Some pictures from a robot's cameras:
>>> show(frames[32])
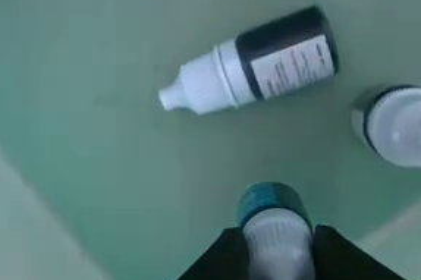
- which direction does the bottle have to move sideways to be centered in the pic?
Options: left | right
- left
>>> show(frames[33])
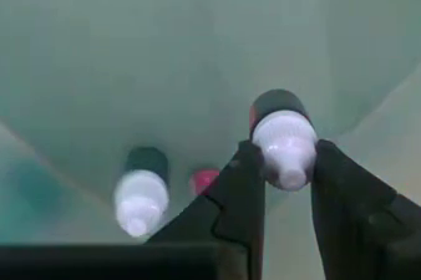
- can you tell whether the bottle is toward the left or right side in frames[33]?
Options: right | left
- left
